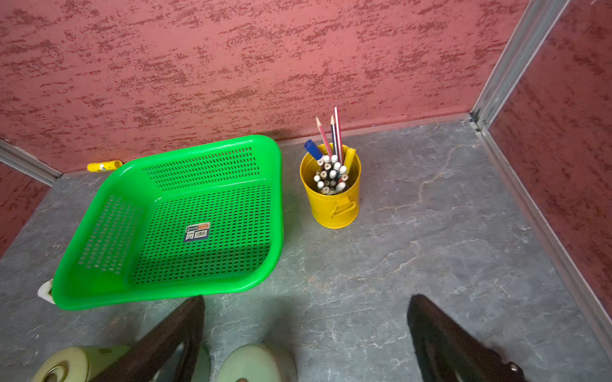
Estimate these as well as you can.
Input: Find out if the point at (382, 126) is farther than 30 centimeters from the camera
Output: yes
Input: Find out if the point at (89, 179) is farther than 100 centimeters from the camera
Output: no
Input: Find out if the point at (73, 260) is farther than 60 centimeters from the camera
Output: no
